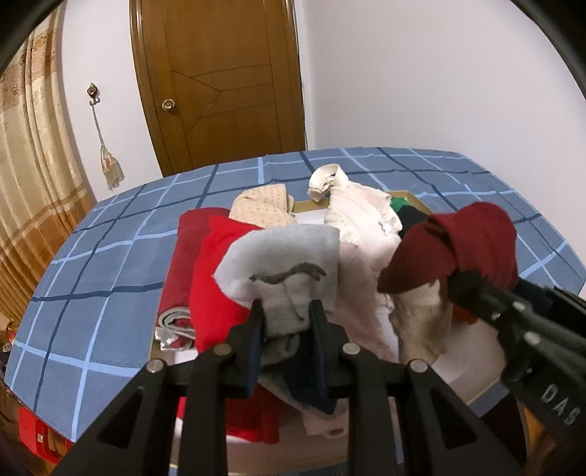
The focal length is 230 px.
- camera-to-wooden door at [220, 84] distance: 87 cm
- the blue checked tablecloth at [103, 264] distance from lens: 25 cm
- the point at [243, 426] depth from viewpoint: 9 cm
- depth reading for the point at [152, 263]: 24 cm
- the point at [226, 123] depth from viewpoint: 102 cm
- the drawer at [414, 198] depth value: 26 cm
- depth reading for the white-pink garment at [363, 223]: 18 cm
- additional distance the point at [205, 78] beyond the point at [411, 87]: 26 cm
